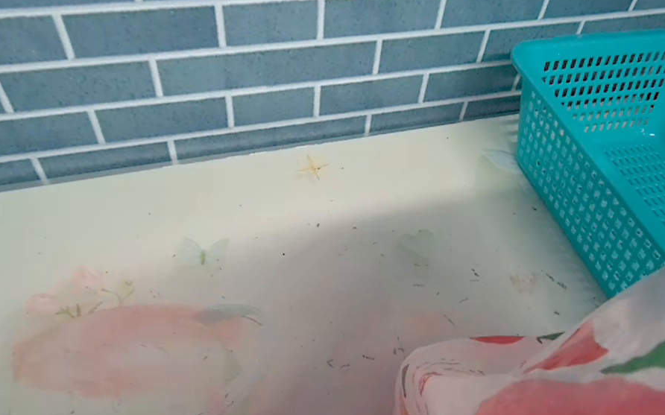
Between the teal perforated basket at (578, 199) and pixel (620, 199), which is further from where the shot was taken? the teal perforated basket at (578, 199)
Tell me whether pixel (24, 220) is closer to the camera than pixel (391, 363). no
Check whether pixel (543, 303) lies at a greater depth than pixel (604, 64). no
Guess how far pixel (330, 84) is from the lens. 55.1 cm
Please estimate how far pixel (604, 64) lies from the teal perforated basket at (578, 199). 17.5 cm
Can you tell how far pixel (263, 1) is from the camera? 47.7 cm
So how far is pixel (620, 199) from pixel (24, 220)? 49.7 cm
